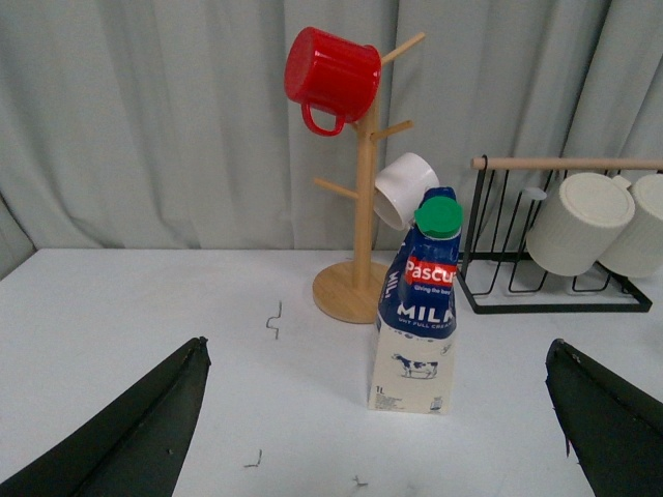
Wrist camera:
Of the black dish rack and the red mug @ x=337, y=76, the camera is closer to the red mug.
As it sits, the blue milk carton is 21 cm tall.
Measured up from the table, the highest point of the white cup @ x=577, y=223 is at 17 cm.
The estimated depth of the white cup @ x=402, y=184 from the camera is 47 cm.
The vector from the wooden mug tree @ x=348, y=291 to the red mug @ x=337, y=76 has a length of 27 cm.
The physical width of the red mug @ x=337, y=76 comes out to 9 cm.
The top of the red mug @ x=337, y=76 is 30 cm above the table.
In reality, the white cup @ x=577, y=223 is 8 cm wide.
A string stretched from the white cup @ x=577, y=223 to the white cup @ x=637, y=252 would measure 10 cm.
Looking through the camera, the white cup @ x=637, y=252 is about 46 cm away.
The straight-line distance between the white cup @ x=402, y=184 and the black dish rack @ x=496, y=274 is 19 cm.
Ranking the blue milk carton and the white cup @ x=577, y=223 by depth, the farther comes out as the white cup.
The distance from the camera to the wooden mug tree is 53 cm.
